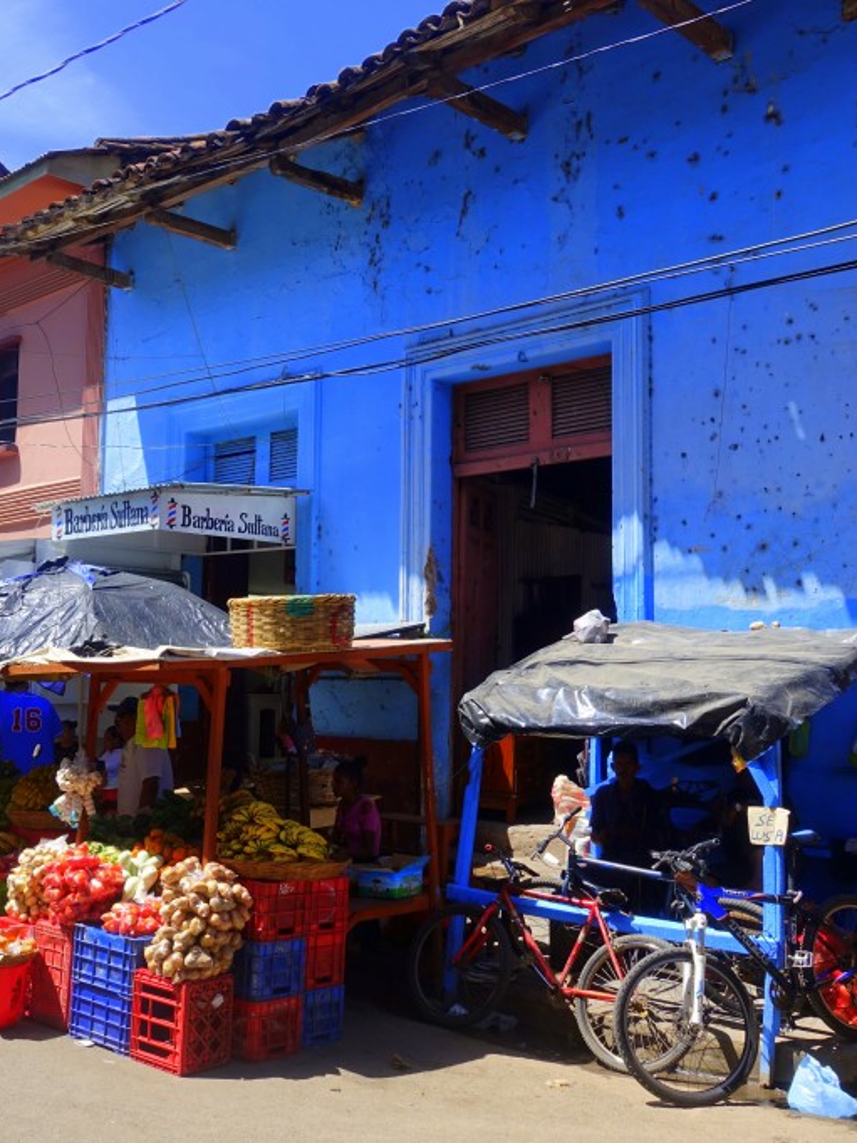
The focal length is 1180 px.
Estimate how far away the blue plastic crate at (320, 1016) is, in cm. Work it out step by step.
Opposite edges: (323, 988), (323, 1042)
Actual size ≈ 30.4 cm
Size in the image = 1042 - 988 = 54 px
Depth = focal length × actual size / size in the image = 1180 × 30.4 / 54 = 664.3 cm
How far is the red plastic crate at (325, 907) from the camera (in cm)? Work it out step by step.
Opposite edges: (328, 878), (328, 931)
Actual size ≈ 30.0 cm
Size in the image = 931 - 878 = 53 px
Depth = focal length × actual size / size in the image = 1180 × 30.0 / 53 = 667.9 cm
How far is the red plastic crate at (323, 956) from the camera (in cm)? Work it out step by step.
Opposite edges: (325, 930), (325, 988)
Actual size ≈ 32.1 cm
Size in the image = 988 - 930 = 58 px
Depth = focal length × actual size / size in the image = 1180 × 32.1 / 58 = 653.1 cm
